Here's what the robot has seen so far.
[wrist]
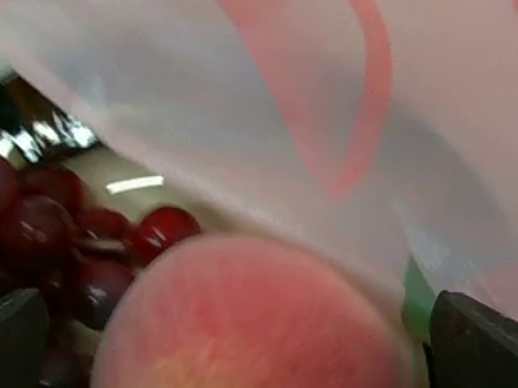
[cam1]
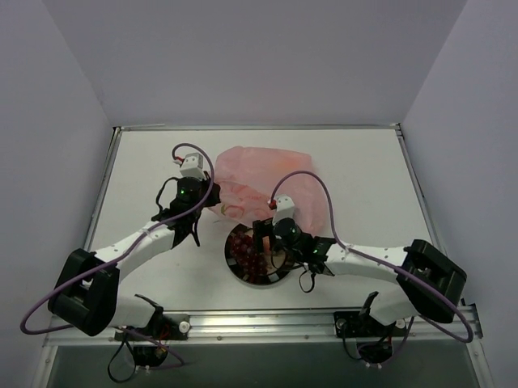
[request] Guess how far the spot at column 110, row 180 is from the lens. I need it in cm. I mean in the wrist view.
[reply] 21.0 cm.
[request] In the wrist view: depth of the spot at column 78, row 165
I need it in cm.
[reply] 21.0 cm.
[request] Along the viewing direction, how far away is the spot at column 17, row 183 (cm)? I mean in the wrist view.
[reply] 17.5 cm.
